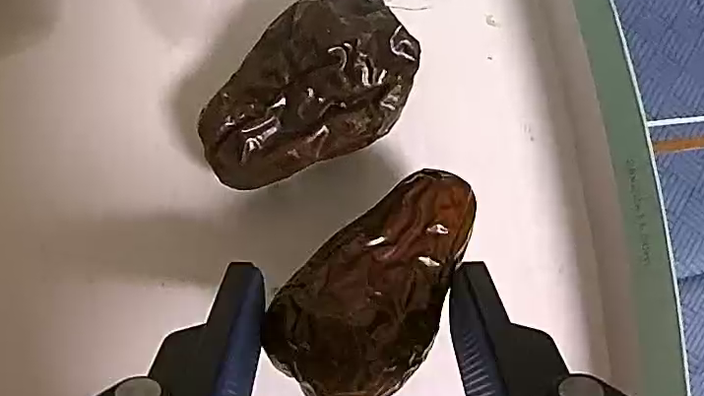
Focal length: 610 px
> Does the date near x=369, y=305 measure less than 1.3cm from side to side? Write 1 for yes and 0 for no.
0
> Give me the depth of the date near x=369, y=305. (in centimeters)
10.9cm
